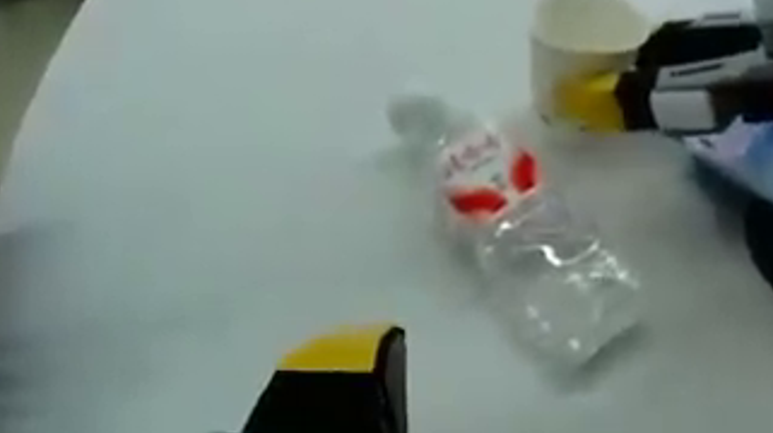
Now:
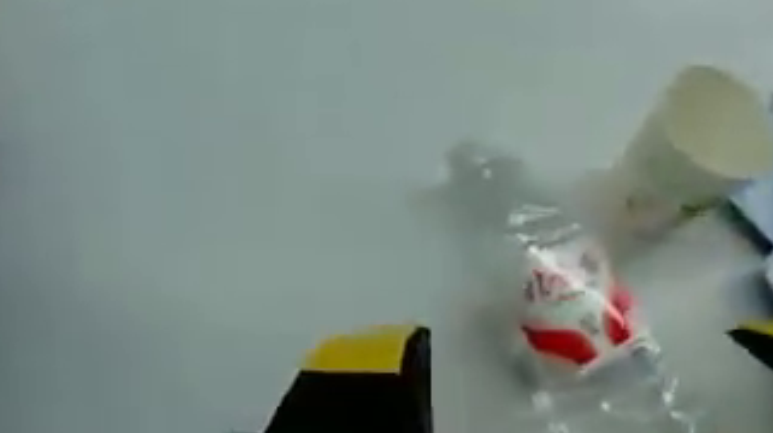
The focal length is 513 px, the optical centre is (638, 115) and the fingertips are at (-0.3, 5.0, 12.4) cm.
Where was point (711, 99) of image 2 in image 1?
[578, 6]
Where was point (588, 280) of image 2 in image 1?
[496, 151]
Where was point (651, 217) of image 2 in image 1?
[567, 123]
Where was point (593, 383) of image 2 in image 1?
[516, 231]
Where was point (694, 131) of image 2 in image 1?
[564, 29]
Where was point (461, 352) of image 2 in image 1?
[422, 272]
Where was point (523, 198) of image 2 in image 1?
[449, 128]
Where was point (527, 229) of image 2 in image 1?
[446, 140]
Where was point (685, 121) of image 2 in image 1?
[554, 26]
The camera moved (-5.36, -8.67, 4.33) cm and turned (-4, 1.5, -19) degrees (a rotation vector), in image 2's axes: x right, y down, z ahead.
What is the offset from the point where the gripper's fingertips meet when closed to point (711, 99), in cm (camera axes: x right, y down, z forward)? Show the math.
Match in image 1: (578, 6)
Lens distortion: small
With the camera's turn undone = (578, 6) rotated by (4, -1.5, 19) degrees = (609, -48)
Parallax in y = -48 - 99 = -147 px
Pixels from centre = -48 - 115 = -163 px
Depth = (focal length * move down - pixels from centre * move ahead) / parallax = (513 * (-8.67) - (-163) * 4.33) / (-147) = (-4447.71 - (-705.79)) / (-147) = -3741.92 / (-147) = 25.5 cm
Right of the camera = (x - centre x) * depth / focal length = (711 - 638) * 25.5 / 513 = 3.6 cm
Down from the camera = (y - centre y) * depth / focal length = (99 - 115) * 25.5 / 513 = -0.8 cm
Offset = (right, down, depth) - fingertips = (3.6, -0.8, 25.5) - (-0.3, 5.0, 12.4) = (3.9, -5.8, 13.1) cm
Would closing now pinch that exact spot? no
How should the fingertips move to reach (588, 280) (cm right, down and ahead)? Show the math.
Match in image 1: (496, 151)
Lens distortion: small
With the camera's turn undone = (496, 151) rotated by (4, -1.5, 19) degrees = (483, 65)
Parallax in y = 65 - 280 = -215 px
Pixels from centre = 65 - 115 = -50 px
Depth = (focal length * move down - pixels from centre * move ahead) / parallax = (513 * (-8.67) - (-50) * 4.33) / (-215) = (-4447.71 - (-216.5)) / (-215) = -4231.21 / (-215) = 19.7 cm
Right of the camera ~ -2.0 cm
Down from the camera ~ 6.6 cm
Offset = (right, down, depth) - fingertips = (-2.0, 6.6, 19.7) - (-0.3, 5.0, 12.4) = (-1.7, 1.6, 7.3) cm
Would closing now pinch that exact spot? no
